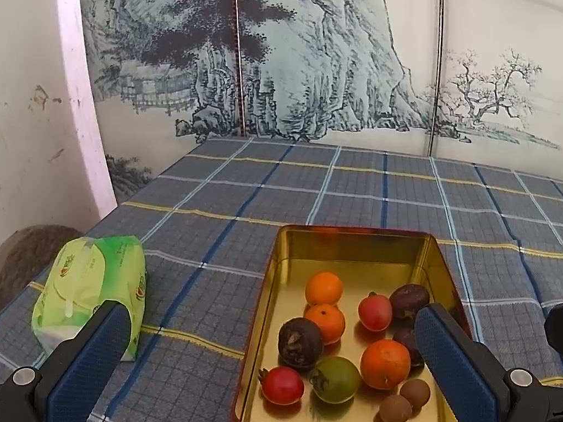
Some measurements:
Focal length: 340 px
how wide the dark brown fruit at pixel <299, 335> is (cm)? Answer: About 3.6 cm.
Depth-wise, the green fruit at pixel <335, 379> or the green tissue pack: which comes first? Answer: The green fruit.
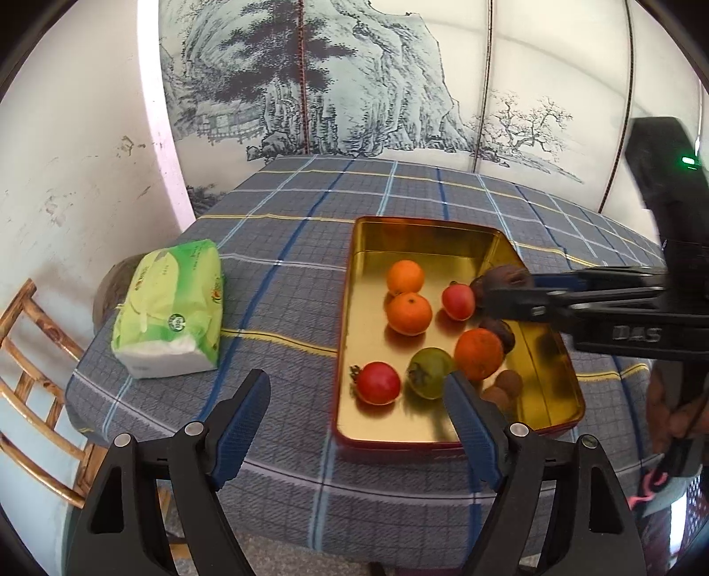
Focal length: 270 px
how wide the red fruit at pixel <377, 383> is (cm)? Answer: About 3.1 cm.
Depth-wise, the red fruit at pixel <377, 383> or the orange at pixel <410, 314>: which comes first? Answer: The red fruit.
